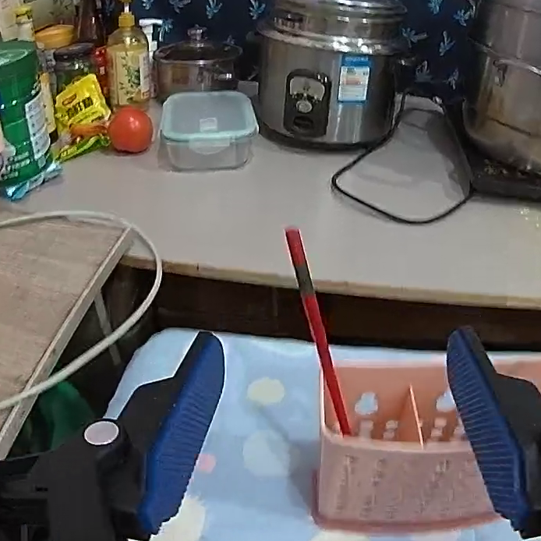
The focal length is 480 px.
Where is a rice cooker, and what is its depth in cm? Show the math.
Location: (333, 71)
Edges: (259, 60), (400, 72)
Apparent span = √((400 - 259)² + (72 - 60)²) = 142 px
Actual span ≈ 23.1 cm
Depth = focal length × actual span / apparent span = 480 × 23.1 / 142 = 78.1 cm
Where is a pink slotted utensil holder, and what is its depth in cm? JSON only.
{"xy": [396, 472], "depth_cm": 26.5}
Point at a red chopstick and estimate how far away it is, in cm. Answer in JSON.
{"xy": [320, 329], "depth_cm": 28.3}
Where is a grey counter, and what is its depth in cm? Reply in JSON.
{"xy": [489, 227], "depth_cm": 65.6}
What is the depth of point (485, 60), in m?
0.679
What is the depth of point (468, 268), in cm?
57.1
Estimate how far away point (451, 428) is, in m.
0.341
